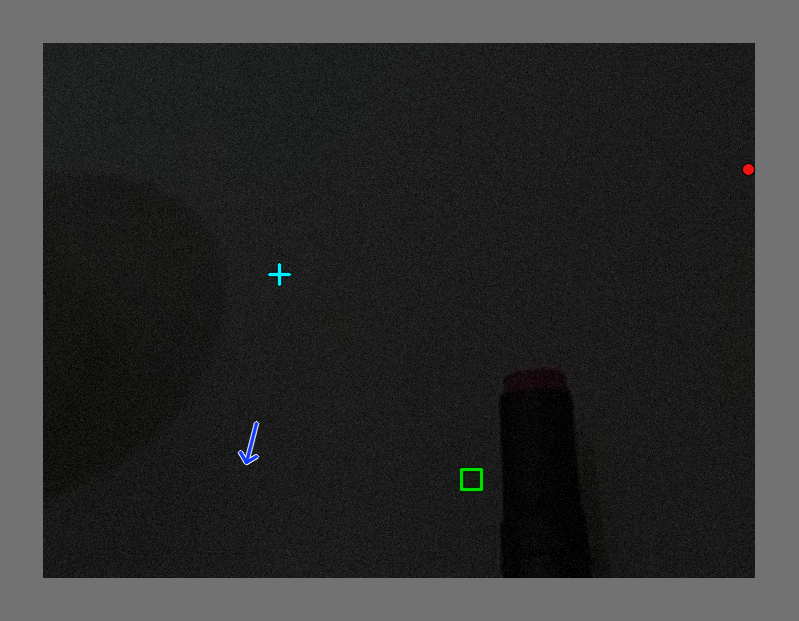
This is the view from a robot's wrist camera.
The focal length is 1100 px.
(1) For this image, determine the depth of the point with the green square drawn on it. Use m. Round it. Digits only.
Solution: 0.22
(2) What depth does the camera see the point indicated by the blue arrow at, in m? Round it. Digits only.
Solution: 0.23
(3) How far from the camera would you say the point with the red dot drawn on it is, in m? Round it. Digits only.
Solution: 0.25
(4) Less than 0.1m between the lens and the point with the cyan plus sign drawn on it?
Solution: No.
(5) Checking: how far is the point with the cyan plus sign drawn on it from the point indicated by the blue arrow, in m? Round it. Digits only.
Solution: 0.04
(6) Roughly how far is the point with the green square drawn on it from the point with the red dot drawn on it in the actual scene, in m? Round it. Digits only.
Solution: 0.10
